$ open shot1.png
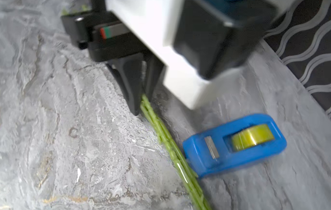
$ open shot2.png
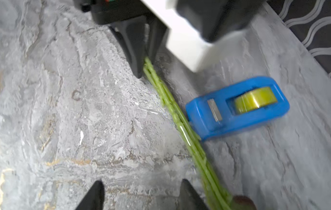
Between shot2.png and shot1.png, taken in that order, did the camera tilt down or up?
up
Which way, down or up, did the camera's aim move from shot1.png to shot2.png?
down
